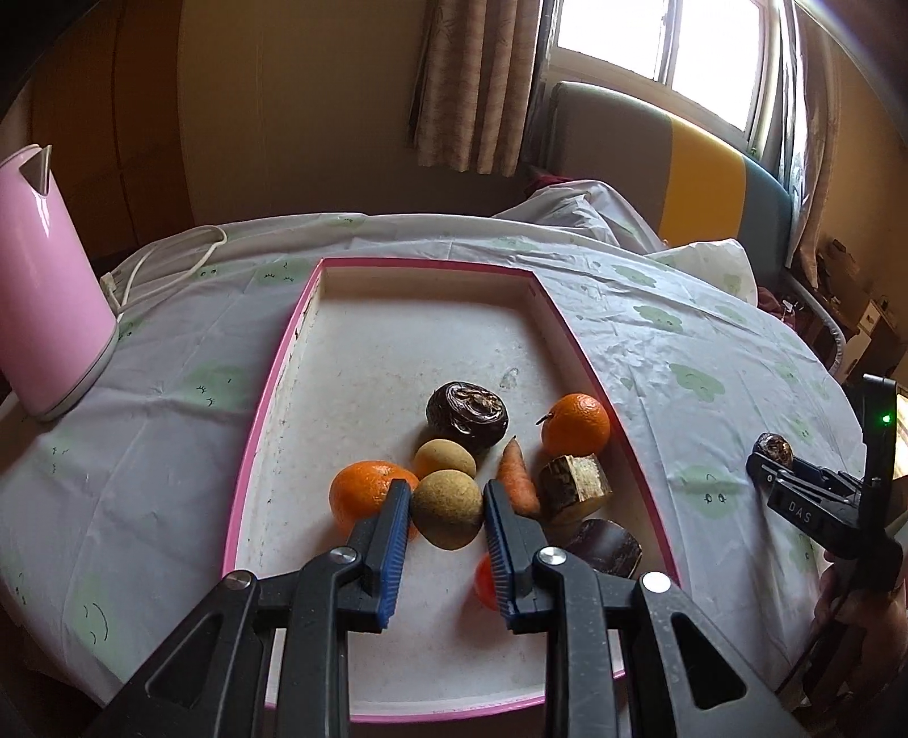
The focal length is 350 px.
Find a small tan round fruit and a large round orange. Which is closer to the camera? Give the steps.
Small tan round fruit: pixel (446, 503), depth ≈ 10.4 cm
Large round orange: pixel (575, 426), depth ≈ 16.7 cm
Comparison: 10.4 < 16.7
Closer: small tan round fruit
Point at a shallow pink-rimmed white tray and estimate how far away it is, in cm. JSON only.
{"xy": [376, 334], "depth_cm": 24.6}
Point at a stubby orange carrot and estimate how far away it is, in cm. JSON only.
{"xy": [512, 470], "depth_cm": 16.7}
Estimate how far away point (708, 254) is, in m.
0.532
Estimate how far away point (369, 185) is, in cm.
107.3
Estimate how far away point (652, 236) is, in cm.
67.3
